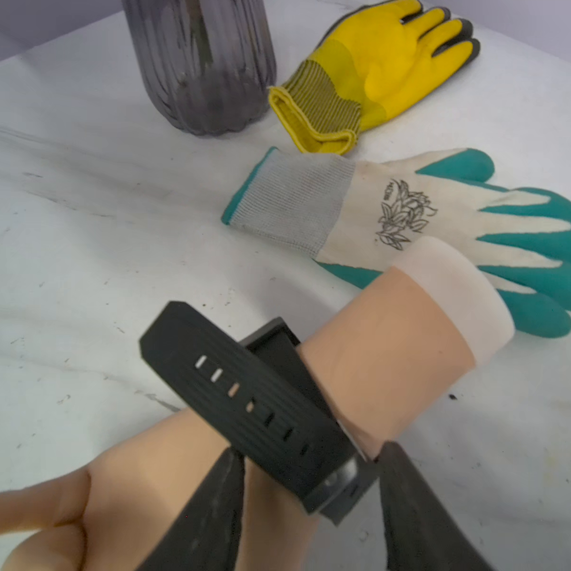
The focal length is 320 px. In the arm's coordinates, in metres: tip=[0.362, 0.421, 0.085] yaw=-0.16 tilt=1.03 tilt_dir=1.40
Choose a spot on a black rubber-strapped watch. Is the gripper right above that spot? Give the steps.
Black rubber-strapped watch: at (250, 389)
Going straight down, the gripper lands at: (311, 461)
Offset right in the image ≈ -0.019 m
Offset up in the image ≈ 0.017 m
Image right, in the arm's axes = (cos(yaw), sin(yaw)) = (cos(-0.16), sin(-0.16)) = (0.987, -0.159)
Image up, in the arm's axes = (-sin(yaw), cos(yaw)) = (0.159, 0.987)
Move = offset right × image right + offset up × image up = -0.019 × (0.987, -0.159) + 0.017 × (0.159, 0.987) = (-0.016, 0.020) m
Target = tip + move = (0.362, 0.421) + (-0.016, 0.020) = (0.346, 0.441) m
Length of the move = √((-0.016)² + 0.020²) = 0.026 m
Lined up (within 0.02 m)? 0.026 ≥ 0.02, so no
